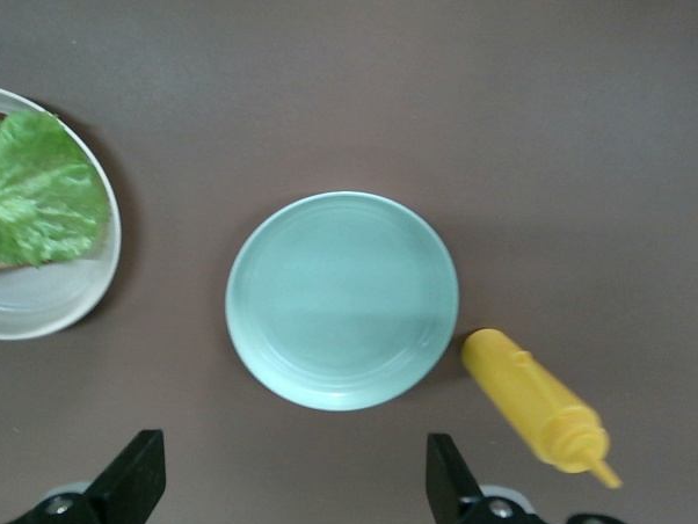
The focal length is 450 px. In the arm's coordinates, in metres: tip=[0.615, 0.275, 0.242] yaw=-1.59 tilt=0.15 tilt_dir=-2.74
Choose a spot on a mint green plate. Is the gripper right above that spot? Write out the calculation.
Mint green plate: pixel (343, 284)
Where the gripper would land: (298, 281)
Error right in the picture ≈ 0.040 m
Error up in the picture ≈ -0.004 m
Picture right, in the arm's axes = (cos(yaw), sin(yaw)) = (cos(-1.59), sin(-1.59)) = (-0.019, -1.000)
Picture up, in the arm's axes = (-sin(yaw), cos(yaw)) = (1.000, -0.019)
Move = error right · picture right + error up · picture up = 0.040 · (-0.019, -1.000) + (-0.004) · (1.000, -0.019) = (-0.005, -0.040) m
Goal = tip + move = (0.615, 0.275) + (-0.005, -0.040) = (0.610, 0.235) m
Length of the move = √((-0.005)² + (-0.040)²) = 0.040 m
Lined up (within 0.02 m)? 0.040 ≥ 0.02, so no
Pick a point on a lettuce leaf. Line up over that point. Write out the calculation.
Lettuce leaf: pixel (31, 199)
Where the gripper would land: (298, 281)
Error right in the picture ≈ -0.198 m
Error up in the picture ≈ 0.077 m
Picture right, in the arm's axes = (cos(yaw), sin(yaw)) = (cos(-1.59), sin(-1.59)) = (-0.019, -1.000)
Picture up, in the arm's axes = (-sin(yaw), cos(yaw)) = (1.000, -0.019)
Move = error right · picture right + error up · picture up = -0.198 · (-0.019, -1.000) + 0.077 · (1.000, -0.019) = (0.081, 0.197) m
Goal = tip + move = (0.615, 0.275) + (0.081, 0.197) = (0.696, 0.472) m
Length of the move = √(0.081² + 0.197²) = 0.213 m
Lined up before moving (within 0.02 m)? 0.213 ≥ 0.02, so no
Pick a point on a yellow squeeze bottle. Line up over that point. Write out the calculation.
Yellow squeeze bottle: pixel (560, 428)
Where the gripper would land: (298, 281)
Error right in the picture ≈ 0.169 m
Error up in the picture ≈ -0.070 m
Picture right, in the arm's axes = (cos(yaw), sin(yaw)) = (cos(-1.59), sin(-1.59)) = (-0.019, -1.000)
Picture up, in the arm's axes = (-sin(yaw), cos(yaw)) = (1.000, -0.019)
Move = error right · picture right + error up · picture up = 0.169 · (-0.019, -1.000) + (-0.070) · (1.000, -0.019) = (-0.073, -0.168) m
Goal = tip + move = (0.615, 0.275) + (-0.073, -0.168) = (0.542, 0.107) m
Length of the move = √((-0.073)² + (-0.168)²) = 0.183 m
Lined up before moving (within 0.02 m)? 0.183 ≥ 0.02, so no
